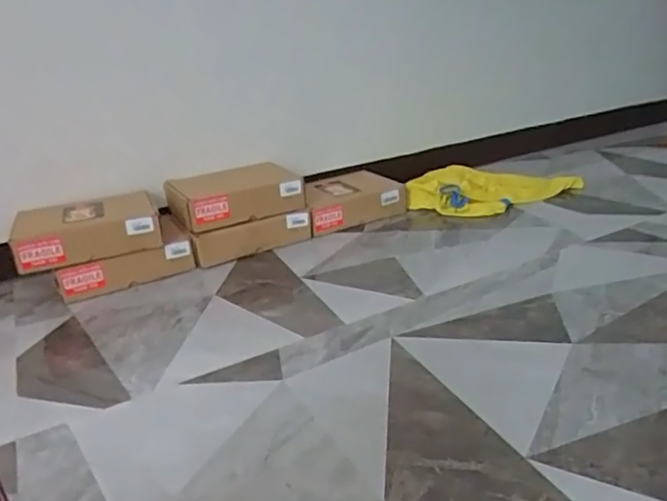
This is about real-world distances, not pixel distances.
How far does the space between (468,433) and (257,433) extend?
10.46 inches

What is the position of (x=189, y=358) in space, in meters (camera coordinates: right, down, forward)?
(-0.226, 0.169, 0.893)

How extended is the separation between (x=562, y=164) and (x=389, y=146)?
0.82m

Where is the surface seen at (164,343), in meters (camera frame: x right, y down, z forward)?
(-0.288, 0.159, 0.966)

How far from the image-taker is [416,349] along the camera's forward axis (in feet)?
2.92

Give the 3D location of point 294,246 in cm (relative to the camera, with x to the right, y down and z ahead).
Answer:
(-9.4, -1.0, 135.2)

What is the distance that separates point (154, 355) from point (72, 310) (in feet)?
0.98

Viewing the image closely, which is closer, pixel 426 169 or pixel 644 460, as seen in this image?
pixel 644 460

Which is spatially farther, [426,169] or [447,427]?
[426,169]

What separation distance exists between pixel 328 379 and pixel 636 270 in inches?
26.72

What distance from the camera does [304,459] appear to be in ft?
2.23

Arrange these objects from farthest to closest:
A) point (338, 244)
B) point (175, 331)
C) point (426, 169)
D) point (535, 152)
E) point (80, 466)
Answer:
point (535, 152) → point (426, 169) → point (338, 244) → point (175, 331) → point (80, 466)

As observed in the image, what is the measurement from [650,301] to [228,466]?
762mm

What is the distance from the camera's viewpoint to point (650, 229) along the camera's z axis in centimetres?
133.4

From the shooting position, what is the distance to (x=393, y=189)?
1.49m

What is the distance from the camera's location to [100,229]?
1119 mm

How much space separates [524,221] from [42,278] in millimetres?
1120

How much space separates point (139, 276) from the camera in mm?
1170

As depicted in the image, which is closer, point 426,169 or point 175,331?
point 175,331

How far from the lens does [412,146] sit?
1.74 m

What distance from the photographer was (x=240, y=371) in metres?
0.85

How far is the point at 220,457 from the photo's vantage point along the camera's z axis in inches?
27.37

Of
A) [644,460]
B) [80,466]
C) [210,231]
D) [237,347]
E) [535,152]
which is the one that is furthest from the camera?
[535,152]
